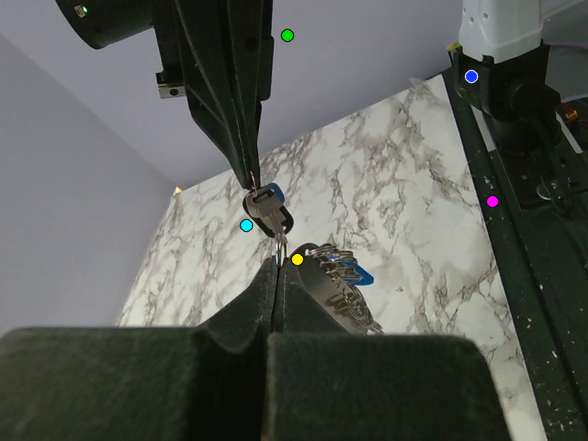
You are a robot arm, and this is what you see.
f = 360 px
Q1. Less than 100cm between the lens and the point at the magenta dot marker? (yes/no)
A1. Yes.

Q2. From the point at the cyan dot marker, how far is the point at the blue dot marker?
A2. Around 45cm.

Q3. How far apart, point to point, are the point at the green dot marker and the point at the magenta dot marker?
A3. Roughly 48cm in a straight line.

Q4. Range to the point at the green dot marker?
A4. 67cm from the camera.

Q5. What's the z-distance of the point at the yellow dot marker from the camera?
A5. 16cm or so.

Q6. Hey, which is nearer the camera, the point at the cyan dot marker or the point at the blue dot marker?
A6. The point at the blue dot marker, by the look of it.

